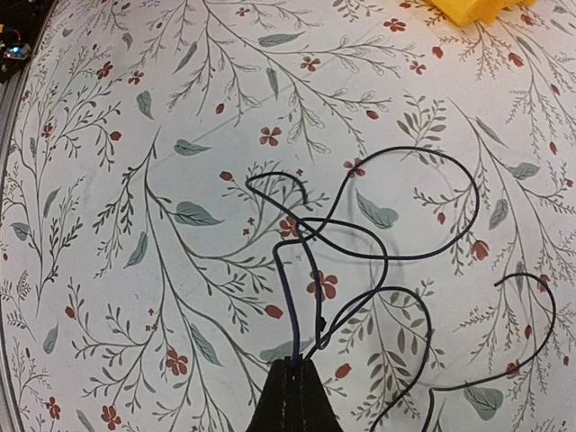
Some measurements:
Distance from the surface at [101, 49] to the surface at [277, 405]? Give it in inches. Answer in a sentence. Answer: The direct distance between the surface at [277, 405] and the surface at [101, 49] works out to 12.6 in.
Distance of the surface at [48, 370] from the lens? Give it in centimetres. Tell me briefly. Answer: The surface at [48, 370] sits 16.1 cm from the camera.
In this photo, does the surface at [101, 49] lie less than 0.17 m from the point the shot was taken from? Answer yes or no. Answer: No
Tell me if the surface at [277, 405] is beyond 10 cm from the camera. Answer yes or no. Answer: No
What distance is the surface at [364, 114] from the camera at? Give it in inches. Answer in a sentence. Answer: The surface at [364, 114] appears at a camera distance of 7.1 in.
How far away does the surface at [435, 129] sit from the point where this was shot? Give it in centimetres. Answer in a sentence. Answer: The camera is separated from the surface at [435, 129] by 17.2 cm.
